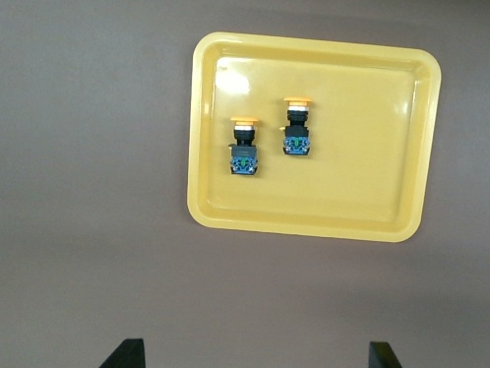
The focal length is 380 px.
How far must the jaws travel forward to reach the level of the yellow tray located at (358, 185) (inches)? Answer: Approx. 16.0 inches.
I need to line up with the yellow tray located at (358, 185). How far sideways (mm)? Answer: 122 millimetres right, roughly.
